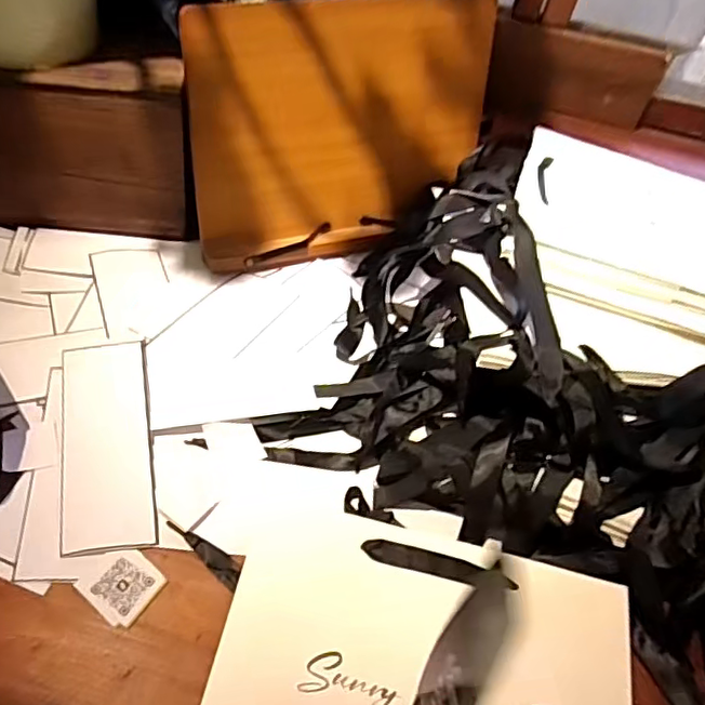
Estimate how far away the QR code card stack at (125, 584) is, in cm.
46.6
